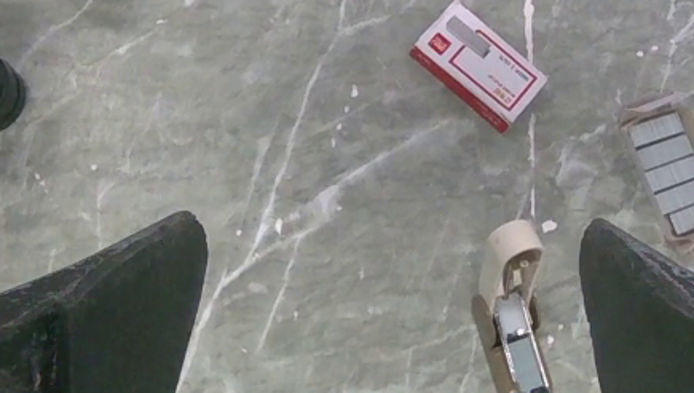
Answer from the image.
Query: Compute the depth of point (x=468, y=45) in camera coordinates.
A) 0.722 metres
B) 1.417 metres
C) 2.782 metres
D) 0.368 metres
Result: D
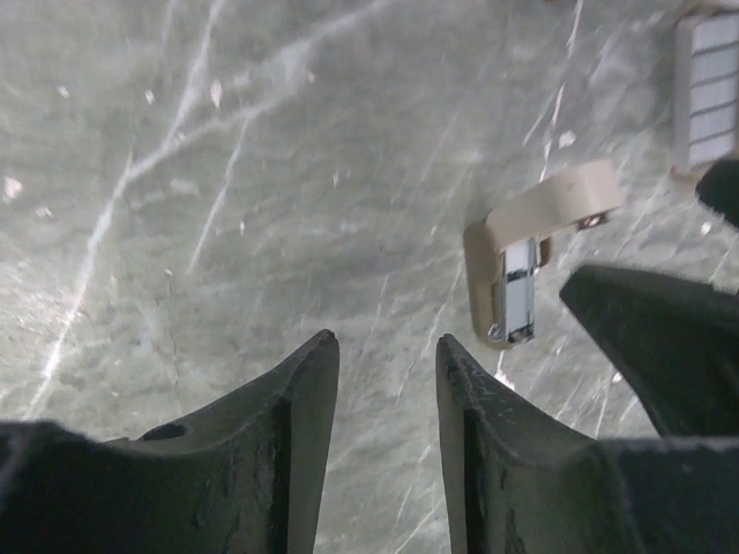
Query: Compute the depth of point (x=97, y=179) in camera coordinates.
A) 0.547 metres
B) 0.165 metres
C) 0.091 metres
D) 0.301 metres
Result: B
